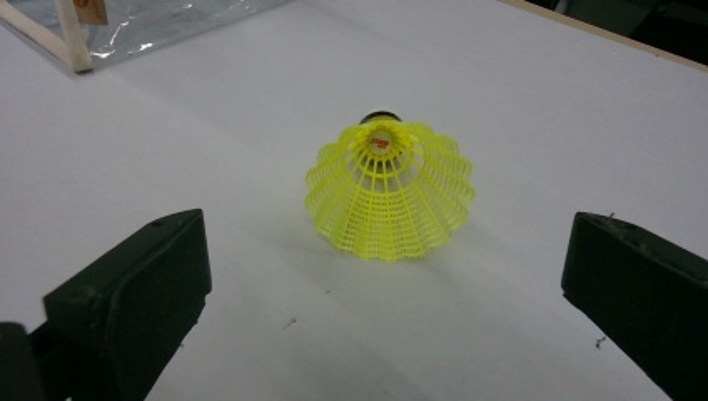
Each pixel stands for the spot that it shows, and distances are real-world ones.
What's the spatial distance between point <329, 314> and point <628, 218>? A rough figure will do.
168 millimeters.
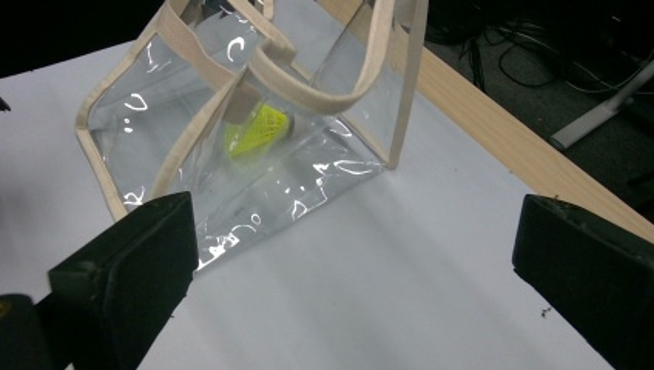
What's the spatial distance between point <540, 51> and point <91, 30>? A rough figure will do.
1794 millimeters.
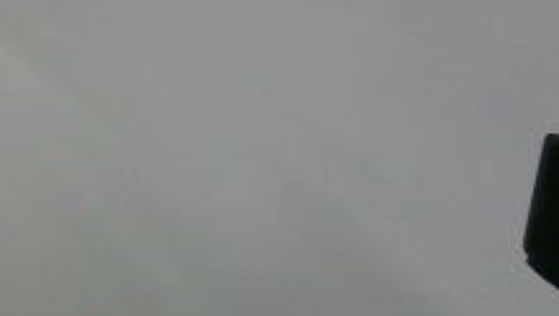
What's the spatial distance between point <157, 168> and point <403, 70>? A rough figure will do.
137 millimeters.
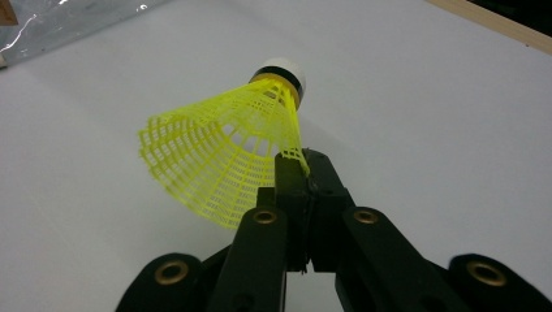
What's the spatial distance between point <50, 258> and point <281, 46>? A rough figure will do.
214 millimeters.
